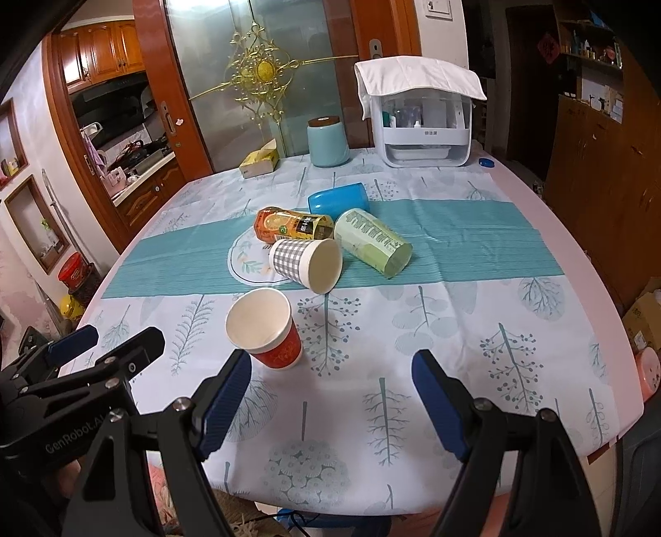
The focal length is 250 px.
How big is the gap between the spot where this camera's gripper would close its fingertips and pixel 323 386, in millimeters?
145

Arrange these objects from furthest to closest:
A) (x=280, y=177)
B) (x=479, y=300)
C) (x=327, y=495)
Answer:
(x=280, y=177) → (x=479, y=300) → (x=327, y=495)

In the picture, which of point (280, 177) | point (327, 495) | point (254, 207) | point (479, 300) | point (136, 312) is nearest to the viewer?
point (327, 495)

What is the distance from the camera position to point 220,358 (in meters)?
0.295

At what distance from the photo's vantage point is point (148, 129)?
162.1 centimetres

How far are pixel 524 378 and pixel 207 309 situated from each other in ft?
1.452

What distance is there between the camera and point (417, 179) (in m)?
0.539

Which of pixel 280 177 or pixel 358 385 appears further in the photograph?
pixel 280 177

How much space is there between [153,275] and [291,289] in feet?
1.106

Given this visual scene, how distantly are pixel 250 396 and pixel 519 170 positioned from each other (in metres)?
3.260

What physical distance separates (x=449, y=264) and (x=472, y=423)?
1.029 ft

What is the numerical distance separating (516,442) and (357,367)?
0.213 metres

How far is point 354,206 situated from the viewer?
40.8 cm

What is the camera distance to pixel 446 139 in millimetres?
500

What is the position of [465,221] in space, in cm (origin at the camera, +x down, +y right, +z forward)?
(-11.5, 24.6, 40.7)

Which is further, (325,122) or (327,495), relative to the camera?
(325,122)

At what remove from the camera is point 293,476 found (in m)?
0.190

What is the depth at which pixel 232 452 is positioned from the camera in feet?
0.694

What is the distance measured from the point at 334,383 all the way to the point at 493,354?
18.7cm

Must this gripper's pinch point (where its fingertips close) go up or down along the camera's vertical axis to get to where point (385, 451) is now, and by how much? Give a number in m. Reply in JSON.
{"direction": "down", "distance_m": 0.121}

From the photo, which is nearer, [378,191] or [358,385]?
[358,385]

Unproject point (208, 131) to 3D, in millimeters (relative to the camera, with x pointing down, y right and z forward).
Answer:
(-558, -446, 716)

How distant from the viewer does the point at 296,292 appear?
0.353 meters

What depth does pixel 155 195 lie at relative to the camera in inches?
54.42

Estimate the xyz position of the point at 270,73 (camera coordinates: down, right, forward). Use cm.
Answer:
(-66.1, -19.1, 57.1)

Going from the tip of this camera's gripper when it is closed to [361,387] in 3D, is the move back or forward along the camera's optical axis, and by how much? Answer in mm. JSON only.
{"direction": "forward", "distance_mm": 119}

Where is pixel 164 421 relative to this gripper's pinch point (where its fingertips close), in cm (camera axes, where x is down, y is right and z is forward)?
(1.1, -5.8, -6.6)
